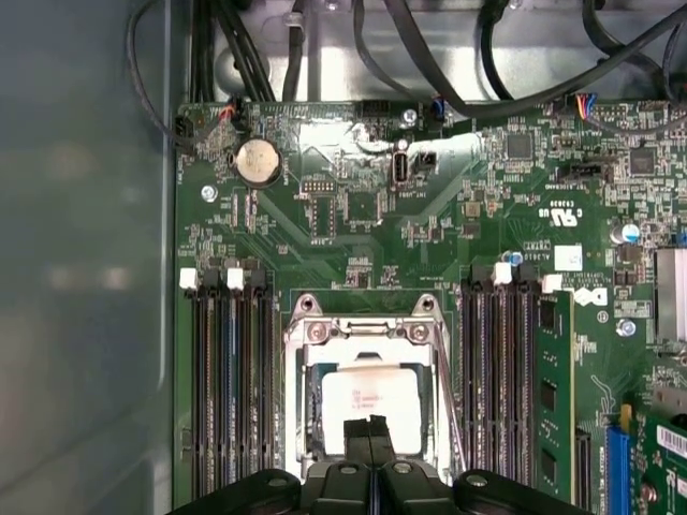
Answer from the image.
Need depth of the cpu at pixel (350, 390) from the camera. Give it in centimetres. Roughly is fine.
19 centimetres
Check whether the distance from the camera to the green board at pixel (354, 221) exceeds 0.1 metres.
Yes
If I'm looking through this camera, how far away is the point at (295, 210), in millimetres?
200 millimetres
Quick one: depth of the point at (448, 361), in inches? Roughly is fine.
8 inches
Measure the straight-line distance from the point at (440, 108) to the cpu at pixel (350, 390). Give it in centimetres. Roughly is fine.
13 centimetres
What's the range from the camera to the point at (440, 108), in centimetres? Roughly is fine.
18 centimetres
